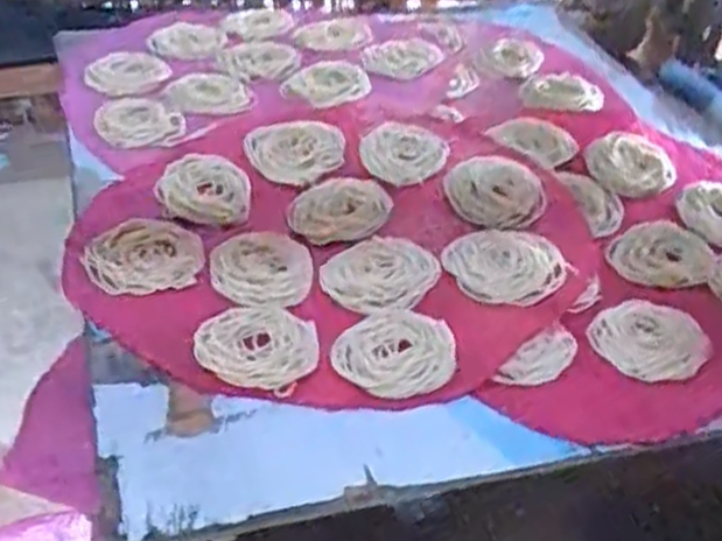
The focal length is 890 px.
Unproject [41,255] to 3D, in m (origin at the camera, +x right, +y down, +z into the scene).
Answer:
(-0.415, -0.019, 1.139)

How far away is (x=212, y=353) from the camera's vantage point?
21.20 inches

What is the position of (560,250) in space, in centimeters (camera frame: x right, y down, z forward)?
(14.0, -1.4, 63.6)

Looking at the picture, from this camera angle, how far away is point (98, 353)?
0.535 meters

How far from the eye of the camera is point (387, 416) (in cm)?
51.8

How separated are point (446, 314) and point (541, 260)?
87 mm

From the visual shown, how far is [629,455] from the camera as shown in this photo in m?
0.506

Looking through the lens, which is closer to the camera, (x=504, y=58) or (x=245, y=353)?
(x=245, y=353)

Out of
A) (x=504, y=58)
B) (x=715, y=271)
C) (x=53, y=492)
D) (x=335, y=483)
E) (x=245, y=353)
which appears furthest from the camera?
(x=504, y=58)

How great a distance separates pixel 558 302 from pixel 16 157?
83.4 cm

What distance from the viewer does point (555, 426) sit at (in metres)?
0.514

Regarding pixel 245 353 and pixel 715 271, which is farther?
pixel 715 271

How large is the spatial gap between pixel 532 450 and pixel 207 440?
0.181 m

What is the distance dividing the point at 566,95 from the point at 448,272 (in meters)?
0.302

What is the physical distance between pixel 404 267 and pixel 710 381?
201 mm

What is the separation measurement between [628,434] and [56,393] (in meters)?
0.525

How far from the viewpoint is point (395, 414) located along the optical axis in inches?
20.45

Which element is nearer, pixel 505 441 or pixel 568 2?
pixel 505 441

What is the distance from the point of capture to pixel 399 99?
30.65 inches

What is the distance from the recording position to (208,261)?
0.593 meters

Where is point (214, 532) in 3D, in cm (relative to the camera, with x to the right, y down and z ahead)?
(-7.4, 13.2, 44.8)

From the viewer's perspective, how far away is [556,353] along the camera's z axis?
556mm

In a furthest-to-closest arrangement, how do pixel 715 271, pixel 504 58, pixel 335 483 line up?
pixel 504 58 → pixel 715 271 → pixel 335 483
